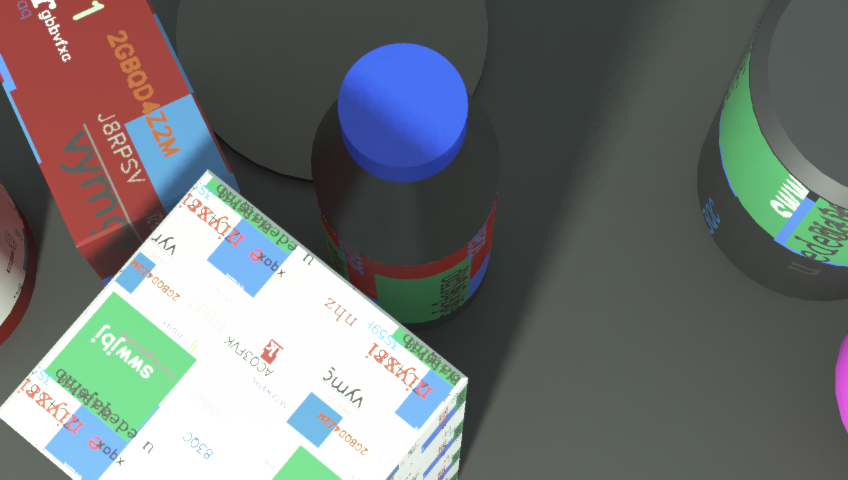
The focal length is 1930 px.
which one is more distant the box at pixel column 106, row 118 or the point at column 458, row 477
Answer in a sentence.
Between the box at pixel column 106, row 118 and the point at column 458, row 477, the object deeper in the scene is the point at column 458, row 477.

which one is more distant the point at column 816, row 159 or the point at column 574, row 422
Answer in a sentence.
Between the point at column 816, row 159 and the point at column 574, row 422, the object deeper in the scene is the point at column 574, row 422.

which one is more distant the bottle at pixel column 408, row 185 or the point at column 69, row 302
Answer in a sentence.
Between the bottle at pixel column 408, row 185 and the point at column 69, row 302, the object deeper in the scene is the point at column 69, row 302.

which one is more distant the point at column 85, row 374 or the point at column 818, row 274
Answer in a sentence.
Between the point at column 85, row 374 and the point at column 818, row 274, the object deeper in the scene is the point at column 818, row 274.

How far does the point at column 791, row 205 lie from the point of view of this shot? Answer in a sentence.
Seen from the camera, the point at column 791, row 205 lies at a depth of 20.0 in.

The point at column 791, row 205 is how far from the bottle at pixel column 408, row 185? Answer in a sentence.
The actual distance between the bottle at pixel column 408, row 185 and the point at column 791, row 205 is close to 4.4 in.

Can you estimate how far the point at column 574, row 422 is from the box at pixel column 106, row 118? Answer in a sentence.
The direct distance between the box at pixel column 106, row 118 and the point at column 574, row 422 works out to 8.2 in.

